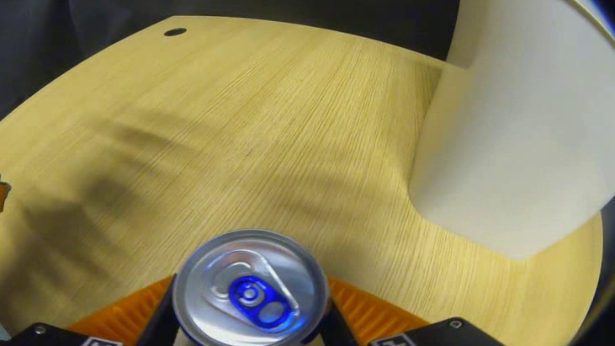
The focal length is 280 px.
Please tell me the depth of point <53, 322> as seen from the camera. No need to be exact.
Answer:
About 11 cm.
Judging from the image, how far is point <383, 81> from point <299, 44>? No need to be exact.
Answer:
About 17 cm.
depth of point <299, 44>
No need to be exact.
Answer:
About 42 cm.
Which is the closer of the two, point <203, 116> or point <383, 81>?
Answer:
Point <203, 116>.
